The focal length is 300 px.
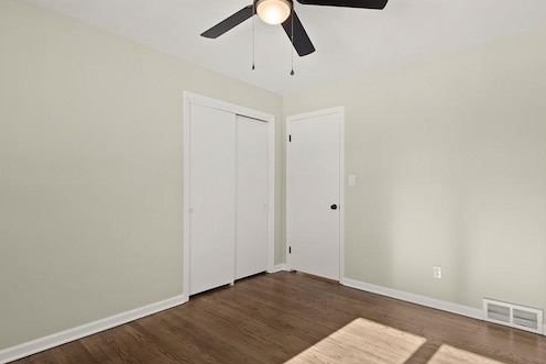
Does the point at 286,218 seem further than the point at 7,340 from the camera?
Yes

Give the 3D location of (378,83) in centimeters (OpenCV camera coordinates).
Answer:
(120, -112, 334)

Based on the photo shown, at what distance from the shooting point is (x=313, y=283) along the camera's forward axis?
3.70 metres

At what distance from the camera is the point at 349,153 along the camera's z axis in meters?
3.58

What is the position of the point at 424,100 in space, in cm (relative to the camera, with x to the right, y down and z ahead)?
(155, -83, 298)

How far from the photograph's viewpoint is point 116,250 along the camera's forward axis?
8.95 feet

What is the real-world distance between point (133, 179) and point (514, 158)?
131 inches

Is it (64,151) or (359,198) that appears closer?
(64,151)

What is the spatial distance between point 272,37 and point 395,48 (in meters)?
1.17

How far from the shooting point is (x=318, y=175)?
388 centimetres

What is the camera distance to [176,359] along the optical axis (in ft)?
7.12

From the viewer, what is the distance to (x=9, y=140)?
2.23m

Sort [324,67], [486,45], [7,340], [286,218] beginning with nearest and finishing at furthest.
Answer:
1. [7,340]
2. [486,45]
3. [324,67]
4. [286,218]

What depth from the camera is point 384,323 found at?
2.59m

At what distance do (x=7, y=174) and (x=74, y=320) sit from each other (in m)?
1.21

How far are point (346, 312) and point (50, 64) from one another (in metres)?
3.23

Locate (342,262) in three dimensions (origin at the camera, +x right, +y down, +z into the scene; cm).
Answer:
(86, 98, 362)

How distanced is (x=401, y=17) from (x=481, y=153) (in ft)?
4.57

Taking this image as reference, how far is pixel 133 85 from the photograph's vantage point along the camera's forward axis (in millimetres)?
2860

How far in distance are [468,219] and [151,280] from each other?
3029 millimetres

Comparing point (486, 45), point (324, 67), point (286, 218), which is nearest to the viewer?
point (486, 45)

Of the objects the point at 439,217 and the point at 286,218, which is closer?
the point at 439,217

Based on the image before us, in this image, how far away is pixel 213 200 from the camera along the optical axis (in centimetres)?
349
